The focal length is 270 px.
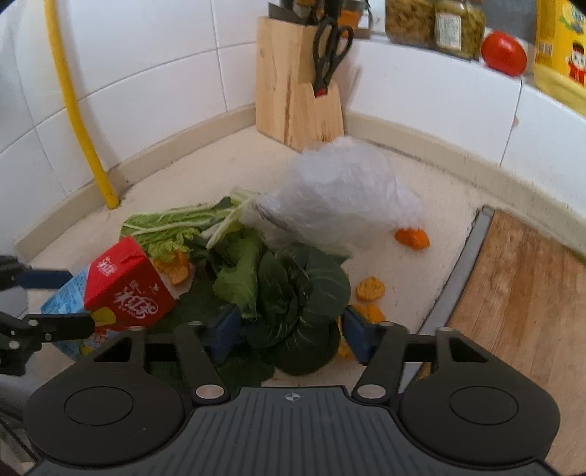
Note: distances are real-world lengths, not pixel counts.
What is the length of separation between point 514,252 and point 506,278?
4.1cm

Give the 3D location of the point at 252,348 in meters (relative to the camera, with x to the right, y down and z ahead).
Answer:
(-0.028, 0.070, 0.184)

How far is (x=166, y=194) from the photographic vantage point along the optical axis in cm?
34.6

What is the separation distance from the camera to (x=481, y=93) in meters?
0.25

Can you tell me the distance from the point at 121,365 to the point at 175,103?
0.44m

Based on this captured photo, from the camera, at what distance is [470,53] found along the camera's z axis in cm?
24.3

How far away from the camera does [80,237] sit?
0.30m

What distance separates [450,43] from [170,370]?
18.94 inches

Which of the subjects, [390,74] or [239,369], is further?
[390,74]

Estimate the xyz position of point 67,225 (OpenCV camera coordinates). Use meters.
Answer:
(-0.345, -0.036, 0.313)

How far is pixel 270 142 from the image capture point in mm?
428

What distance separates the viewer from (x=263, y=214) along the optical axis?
205mm

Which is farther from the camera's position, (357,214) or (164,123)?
(164,123)

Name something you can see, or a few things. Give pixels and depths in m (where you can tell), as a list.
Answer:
- yellow pipe (78, 121): 0.257 m
- knife block (293, 91): 0.328 m
- crumpled clear bag (337, 190)
- wooden board (519, 286): 0.176 m
- table (175, 175): 0.379 m
- carton (124, 289): 0.168 m

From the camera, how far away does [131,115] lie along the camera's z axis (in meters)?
0.33

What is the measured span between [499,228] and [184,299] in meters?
0.31

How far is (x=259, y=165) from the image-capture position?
14.84 inches
